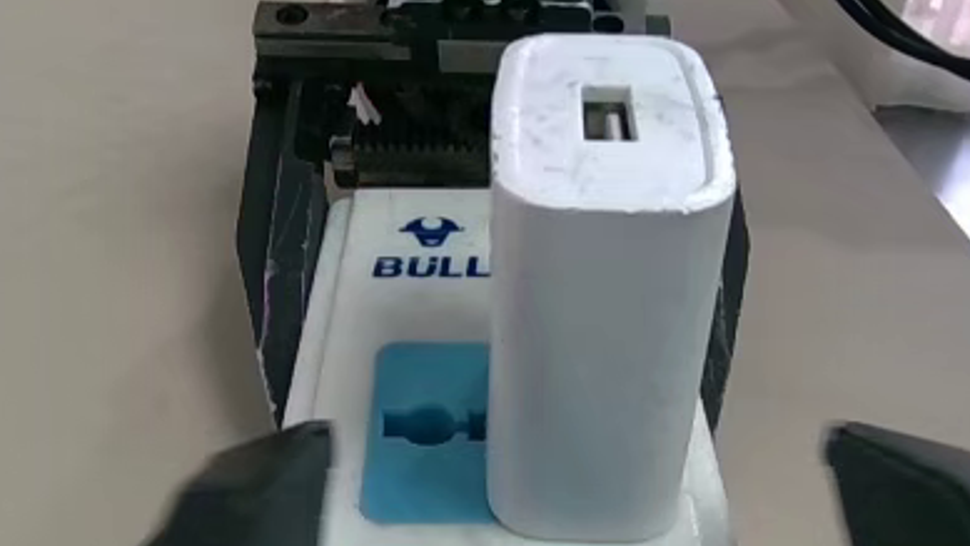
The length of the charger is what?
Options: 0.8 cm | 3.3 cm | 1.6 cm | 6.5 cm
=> 6.5 cm
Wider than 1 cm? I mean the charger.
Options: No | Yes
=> Yes
